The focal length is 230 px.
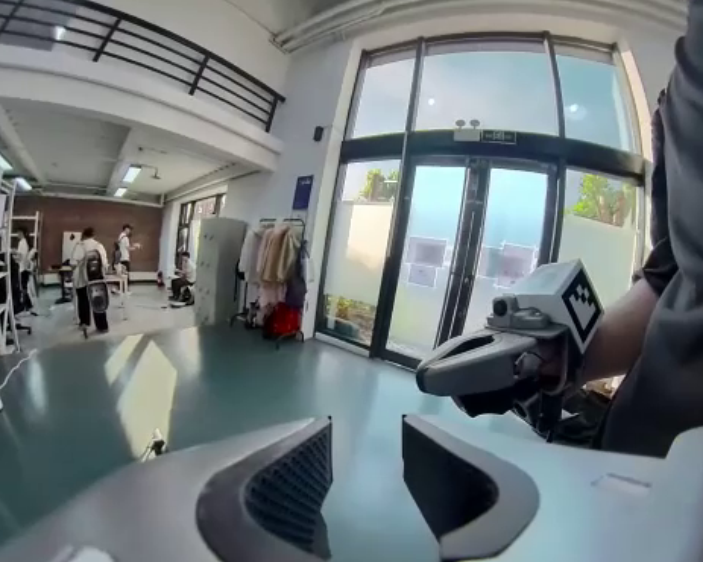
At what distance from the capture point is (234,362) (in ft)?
6.501

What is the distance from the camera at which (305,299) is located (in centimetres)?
277.7

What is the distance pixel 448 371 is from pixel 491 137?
262.8 centimetres

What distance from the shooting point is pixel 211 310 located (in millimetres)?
3252

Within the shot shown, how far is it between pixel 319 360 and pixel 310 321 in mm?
695

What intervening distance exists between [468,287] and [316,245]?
5.900ft

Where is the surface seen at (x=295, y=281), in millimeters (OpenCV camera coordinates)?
(-629, 3, 2530)

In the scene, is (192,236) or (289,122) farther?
(192,236)

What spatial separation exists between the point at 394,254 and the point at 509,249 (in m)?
1.171

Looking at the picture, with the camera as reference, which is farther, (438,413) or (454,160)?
(454,160)

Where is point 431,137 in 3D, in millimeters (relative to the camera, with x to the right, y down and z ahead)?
(843, -1577, 2207)

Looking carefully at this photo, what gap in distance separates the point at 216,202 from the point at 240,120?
265.1cm

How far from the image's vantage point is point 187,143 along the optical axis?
7.297 ft

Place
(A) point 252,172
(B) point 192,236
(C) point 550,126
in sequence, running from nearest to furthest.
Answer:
1. (C) point 550,126
2. (A) point 252,172
3. (B) point 192,236

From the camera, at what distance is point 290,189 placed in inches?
114.99

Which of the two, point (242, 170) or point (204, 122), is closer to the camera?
point (204, 122)

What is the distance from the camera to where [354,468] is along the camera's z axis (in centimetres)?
101.2

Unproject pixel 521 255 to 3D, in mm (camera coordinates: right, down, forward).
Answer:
(1566, -266, 1807)

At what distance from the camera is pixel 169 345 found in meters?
1.996

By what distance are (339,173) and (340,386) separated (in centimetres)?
252.9

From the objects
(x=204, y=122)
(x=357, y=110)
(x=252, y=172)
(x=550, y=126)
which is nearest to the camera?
(x=550, y=126)

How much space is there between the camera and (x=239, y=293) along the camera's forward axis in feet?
10.585

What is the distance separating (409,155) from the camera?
2.367 metres
